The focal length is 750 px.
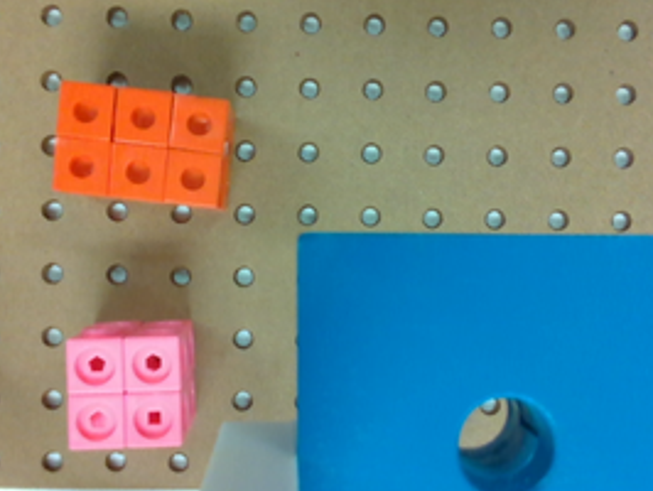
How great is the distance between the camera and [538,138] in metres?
0.307

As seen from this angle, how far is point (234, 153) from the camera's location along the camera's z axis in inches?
11.80

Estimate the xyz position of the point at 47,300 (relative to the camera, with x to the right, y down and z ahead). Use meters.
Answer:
(-0.111, 0.022, 0.299)

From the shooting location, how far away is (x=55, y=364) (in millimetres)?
301

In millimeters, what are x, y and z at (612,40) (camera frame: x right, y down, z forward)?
(114, -82, 307)

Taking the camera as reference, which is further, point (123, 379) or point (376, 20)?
point (376, 20)

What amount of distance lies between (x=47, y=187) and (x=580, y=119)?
214 mm

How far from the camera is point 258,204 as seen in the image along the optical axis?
0.302 meters

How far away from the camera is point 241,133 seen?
0.984ft

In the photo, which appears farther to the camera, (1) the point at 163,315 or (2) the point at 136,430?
(1) the point at 163,315

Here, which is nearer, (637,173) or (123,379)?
(123,379)

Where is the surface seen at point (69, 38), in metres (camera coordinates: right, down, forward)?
(-0.101, -0.082, 0.296)

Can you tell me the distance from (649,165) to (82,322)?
23.7 centimetres

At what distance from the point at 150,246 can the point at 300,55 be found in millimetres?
97

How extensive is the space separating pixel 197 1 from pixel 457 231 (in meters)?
0.138

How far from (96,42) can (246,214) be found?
8.9 centimetres

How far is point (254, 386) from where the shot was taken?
12.01 inches

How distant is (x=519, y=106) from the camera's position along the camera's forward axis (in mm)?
306

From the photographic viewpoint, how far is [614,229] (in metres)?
0.310

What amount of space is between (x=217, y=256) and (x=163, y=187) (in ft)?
0.162

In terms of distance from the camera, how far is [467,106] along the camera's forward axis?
304 millimetres
